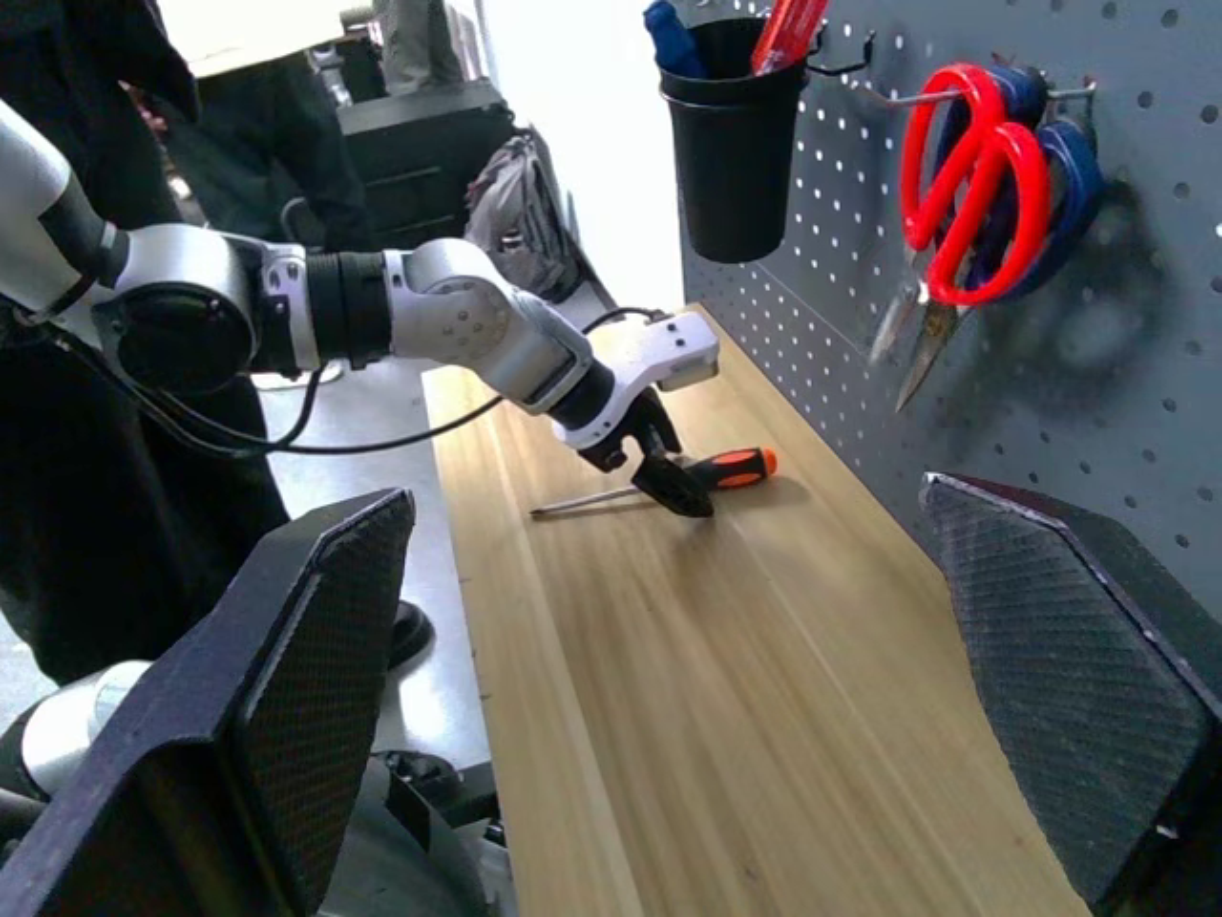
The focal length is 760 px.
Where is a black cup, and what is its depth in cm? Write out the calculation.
Position in the image: (732, 119)
Edges: (674, 141), (791, 141)
Size in pixels = 791 - 674 = 117 px
Actual size ≈ 6.4 cm
Depth = focal length × actual size / size in pixels = 760 × 6.4 / 117 = 41.6 cm
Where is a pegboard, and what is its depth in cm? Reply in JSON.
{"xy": [1075, 392], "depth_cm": 31.6}
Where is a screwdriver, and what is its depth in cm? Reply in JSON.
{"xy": [736, 469], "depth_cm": 54.0}
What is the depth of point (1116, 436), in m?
0.305
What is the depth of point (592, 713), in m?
0.416
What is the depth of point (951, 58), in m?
0.328
